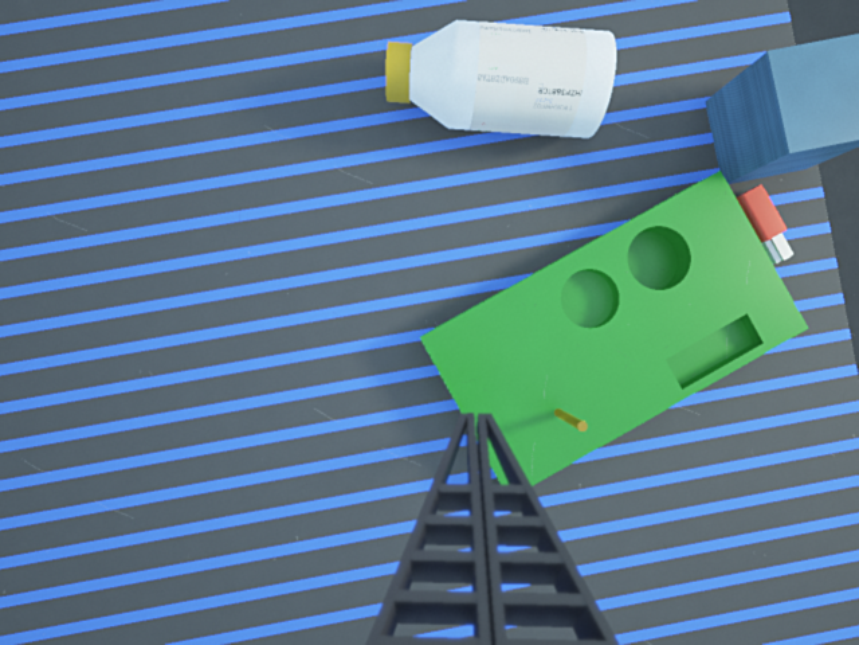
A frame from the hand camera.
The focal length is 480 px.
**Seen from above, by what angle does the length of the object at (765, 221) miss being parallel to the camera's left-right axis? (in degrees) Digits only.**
61

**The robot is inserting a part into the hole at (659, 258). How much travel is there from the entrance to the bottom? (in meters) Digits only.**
0.016

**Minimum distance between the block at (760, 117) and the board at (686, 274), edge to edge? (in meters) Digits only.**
0.010

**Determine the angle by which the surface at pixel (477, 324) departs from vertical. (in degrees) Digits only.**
90

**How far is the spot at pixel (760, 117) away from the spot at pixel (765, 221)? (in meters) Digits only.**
0.060

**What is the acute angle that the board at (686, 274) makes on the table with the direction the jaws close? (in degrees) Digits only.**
30

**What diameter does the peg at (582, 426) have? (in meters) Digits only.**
0.005

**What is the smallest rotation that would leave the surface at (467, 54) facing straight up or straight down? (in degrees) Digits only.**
5

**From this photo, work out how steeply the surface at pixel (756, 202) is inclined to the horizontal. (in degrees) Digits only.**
1

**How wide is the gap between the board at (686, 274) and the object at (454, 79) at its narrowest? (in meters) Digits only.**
0.053

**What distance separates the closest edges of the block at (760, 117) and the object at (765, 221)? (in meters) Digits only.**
0.006

